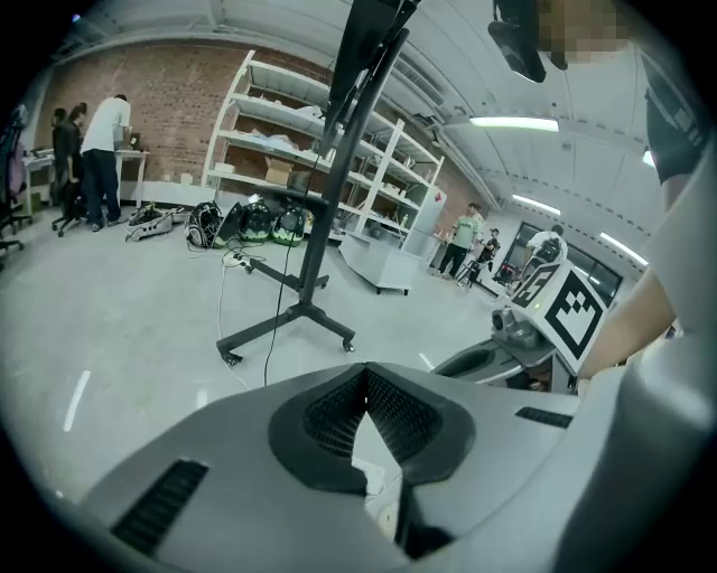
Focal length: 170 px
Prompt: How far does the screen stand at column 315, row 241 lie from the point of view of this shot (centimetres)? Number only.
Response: 66.7

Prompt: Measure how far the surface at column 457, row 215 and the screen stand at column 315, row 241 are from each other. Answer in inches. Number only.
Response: 192.3

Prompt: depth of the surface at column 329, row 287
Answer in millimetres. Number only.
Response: 1297

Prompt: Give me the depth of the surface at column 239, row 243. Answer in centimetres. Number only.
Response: 132.2

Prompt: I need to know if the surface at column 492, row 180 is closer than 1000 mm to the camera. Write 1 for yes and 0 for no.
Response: 0

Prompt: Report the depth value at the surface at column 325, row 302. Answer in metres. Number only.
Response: 1.081

